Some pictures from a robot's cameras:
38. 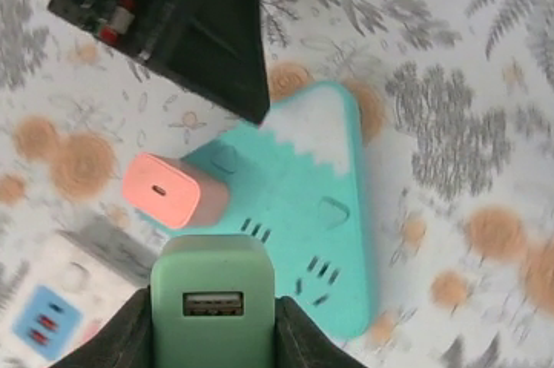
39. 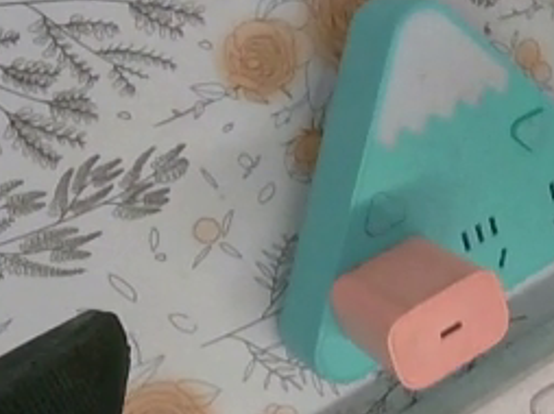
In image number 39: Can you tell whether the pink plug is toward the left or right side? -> right
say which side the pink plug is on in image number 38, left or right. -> left
